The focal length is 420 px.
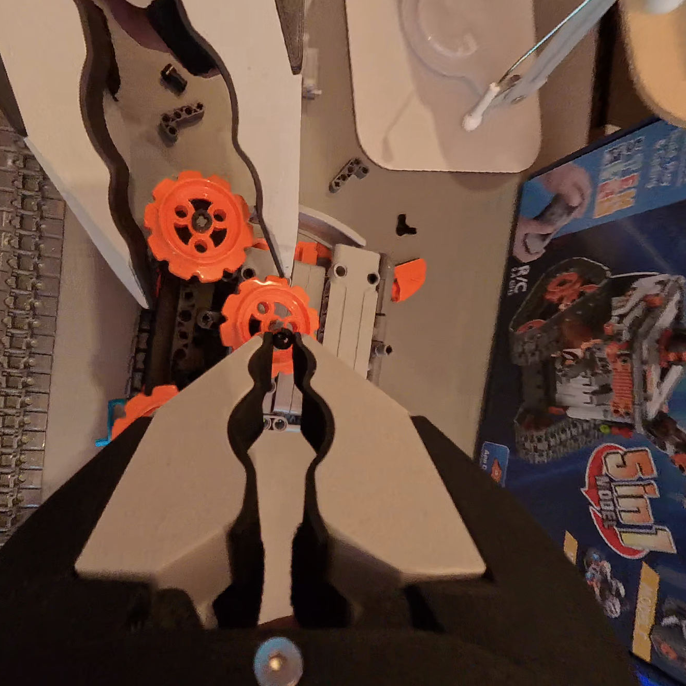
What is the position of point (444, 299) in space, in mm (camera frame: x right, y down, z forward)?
(79, -33, 356)

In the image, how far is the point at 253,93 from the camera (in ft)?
0.424

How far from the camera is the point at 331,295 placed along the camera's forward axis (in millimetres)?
192

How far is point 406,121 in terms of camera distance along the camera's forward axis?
345 millimetres

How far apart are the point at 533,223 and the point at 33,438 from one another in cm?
39.5

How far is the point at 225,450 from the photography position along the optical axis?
0.081m

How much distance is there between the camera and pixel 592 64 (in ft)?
1.397

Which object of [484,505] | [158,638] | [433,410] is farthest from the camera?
[433,410]

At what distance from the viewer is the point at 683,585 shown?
0.734 ft

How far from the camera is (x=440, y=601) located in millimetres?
60

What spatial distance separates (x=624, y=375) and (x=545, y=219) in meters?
0.140

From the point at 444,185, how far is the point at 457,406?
178 millimetres

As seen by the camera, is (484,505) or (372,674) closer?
(372,674)

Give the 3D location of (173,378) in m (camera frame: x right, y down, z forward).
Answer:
(-0.069, 0.015, 0.160)

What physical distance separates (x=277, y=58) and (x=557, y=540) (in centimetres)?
30.3

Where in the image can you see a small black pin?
[281,340]

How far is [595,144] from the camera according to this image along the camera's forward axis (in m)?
0.337
